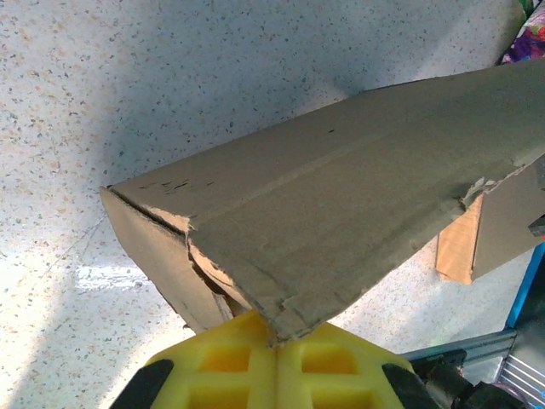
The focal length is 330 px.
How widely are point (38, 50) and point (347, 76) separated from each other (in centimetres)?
26.4

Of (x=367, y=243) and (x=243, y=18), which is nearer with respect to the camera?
(x=367, y=243)

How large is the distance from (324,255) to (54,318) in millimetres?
281

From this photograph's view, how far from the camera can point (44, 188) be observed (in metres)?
0.241

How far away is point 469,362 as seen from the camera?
67.4 cm

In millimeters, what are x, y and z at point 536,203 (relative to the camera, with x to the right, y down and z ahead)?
(407, -1, 504)

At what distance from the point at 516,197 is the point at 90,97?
534 millimetres

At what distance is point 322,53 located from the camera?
318 mm

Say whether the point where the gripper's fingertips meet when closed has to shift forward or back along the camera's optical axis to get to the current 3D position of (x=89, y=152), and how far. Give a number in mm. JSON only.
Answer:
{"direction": "forward", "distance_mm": 155}

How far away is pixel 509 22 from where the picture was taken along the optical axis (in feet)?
1.441

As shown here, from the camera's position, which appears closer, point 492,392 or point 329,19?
point 329,19

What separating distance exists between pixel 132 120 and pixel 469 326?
0.688 m

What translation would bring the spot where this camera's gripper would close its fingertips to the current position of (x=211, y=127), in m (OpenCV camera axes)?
(-0.054, -0.101, 0.195)

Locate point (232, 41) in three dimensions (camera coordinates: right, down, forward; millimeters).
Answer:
(-33, -136, 275)

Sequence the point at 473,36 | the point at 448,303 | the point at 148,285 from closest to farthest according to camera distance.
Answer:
the point at 148,285 < the point at 473,36 < the point at 448,303

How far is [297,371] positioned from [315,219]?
43mm

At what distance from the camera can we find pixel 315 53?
315mm

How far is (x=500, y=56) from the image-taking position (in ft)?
1.474

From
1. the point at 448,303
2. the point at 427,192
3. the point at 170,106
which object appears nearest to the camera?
the point at 427,192

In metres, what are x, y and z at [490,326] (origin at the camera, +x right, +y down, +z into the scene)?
(0.454, 0.255, 0.681)

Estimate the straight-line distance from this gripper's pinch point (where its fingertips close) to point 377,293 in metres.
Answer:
0.410

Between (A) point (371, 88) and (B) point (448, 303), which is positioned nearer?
(A) point (371, 88)

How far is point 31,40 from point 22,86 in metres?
0.030

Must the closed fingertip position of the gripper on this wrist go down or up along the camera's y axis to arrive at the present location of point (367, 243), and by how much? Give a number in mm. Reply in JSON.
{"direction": "up", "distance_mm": 25}

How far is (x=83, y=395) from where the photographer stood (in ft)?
0.982

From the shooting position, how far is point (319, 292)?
0.072m

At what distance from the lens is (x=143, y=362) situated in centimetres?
31.9
